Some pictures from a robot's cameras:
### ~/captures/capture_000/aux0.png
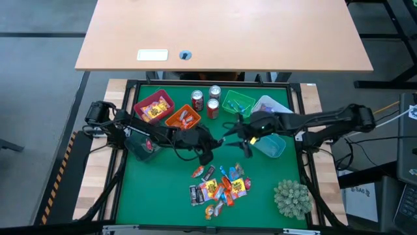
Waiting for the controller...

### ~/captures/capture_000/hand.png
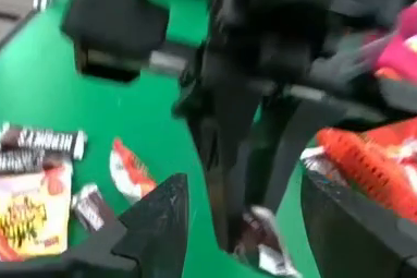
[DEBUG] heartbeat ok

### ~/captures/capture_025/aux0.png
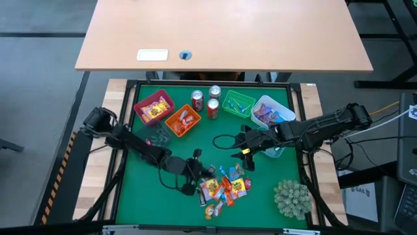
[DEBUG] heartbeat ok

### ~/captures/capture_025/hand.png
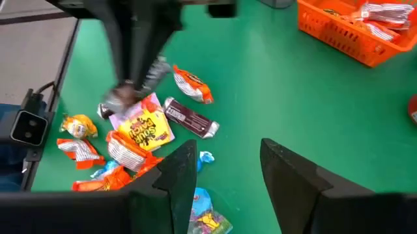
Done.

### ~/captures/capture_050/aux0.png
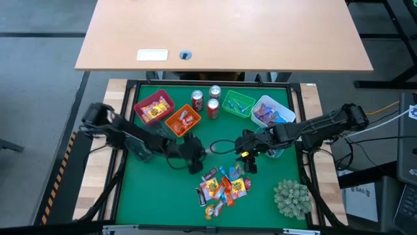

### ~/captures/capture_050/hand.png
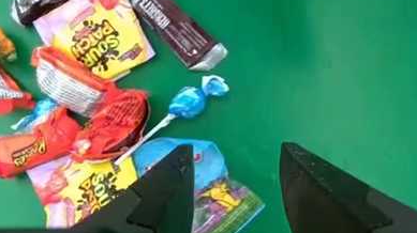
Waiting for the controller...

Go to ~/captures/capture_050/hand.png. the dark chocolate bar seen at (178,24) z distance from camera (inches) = 10
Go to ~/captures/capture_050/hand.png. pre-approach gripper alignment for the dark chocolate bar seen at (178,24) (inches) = left 1; up 1
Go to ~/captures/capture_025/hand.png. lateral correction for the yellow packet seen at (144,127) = left
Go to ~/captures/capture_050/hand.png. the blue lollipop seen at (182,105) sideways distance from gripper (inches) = left 1
